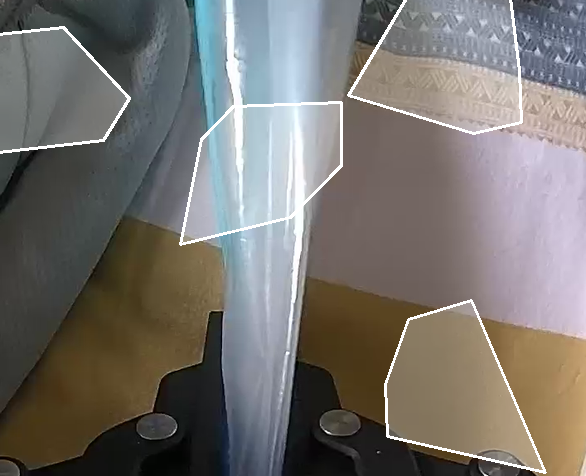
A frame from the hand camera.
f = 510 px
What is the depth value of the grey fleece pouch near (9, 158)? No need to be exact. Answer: 13 cm
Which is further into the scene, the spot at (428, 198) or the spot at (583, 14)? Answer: the spot at (583, 14)
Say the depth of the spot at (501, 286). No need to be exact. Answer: 15 cm
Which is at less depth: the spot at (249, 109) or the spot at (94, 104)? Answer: the spot at (249, 109)
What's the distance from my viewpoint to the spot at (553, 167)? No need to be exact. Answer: 16 cm
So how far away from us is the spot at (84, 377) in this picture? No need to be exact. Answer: 13 cm
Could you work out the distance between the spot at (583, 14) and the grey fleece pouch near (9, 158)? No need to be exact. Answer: 22 cm
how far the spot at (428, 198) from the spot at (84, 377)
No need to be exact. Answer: 11 cm
